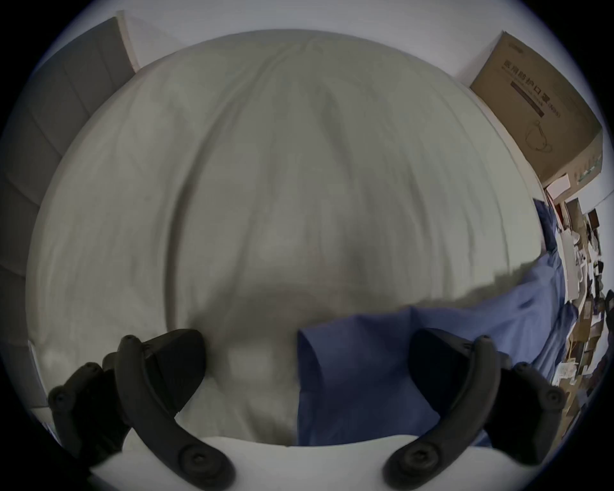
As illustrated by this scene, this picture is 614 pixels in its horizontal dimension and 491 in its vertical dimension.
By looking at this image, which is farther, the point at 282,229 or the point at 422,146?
the point at 422,146

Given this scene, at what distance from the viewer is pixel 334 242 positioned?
8.3 centimetres

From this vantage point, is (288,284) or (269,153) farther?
(269,153)

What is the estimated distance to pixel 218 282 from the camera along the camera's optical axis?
0.242 feet

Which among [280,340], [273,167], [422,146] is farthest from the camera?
[422,146]

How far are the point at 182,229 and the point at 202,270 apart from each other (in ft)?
0.085

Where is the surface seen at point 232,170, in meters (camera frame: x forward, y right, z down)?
(0.092, -0.042, -0.043)

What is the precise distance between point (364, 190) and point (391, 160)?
3.7 centimetres

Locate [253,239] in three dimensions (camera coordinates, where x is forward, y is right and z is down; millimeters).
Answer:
(81, -25, -3)

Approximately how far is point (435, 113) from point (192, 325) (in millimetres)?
298

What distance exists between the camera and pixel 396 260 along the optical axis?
84 mm

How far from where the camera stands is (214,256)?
77 millimetres

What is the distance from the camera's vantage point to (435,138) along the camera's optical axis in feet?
0.405

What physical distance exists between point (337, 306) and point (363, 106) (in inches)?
6.30

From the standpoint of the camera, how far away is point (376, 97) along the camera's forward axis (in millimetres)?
134

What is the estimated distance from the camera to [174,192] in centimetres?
8.5

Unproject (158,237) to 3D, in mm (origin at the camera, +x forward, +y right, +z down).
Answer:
(77, -80, -5)

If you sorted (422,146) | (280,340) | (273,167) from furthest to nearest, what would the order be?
(422,146)
(273,167)
(280,340)

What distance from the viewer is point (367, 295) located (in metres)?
0.078

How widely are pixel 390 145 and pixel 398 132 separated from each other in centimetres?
2.5

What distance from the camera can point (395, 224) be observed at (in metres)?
0.090

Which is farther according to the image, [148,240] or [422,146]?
[422,146]

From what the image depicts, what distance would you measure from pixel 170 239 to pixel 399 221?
12.3cm
